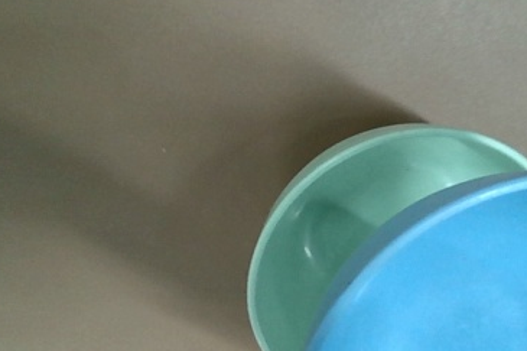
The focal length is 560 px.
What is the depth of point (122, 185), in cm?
24.5
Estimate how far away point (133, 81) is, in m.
0.228
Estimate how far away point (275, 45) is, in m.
0.233
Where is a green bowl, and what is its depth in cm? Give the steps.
Position in the image: (380, 171)
Opposite edges: (249, 312), (463, 130)
Span in the image = sqrt((463 - 249)**2 + (312 - 130)**2) = 281 px
Real span ~ 11.8 cm
Depth = focal length * real span / span in the image = 560 * 11.8 / 281 = 23.5 cm
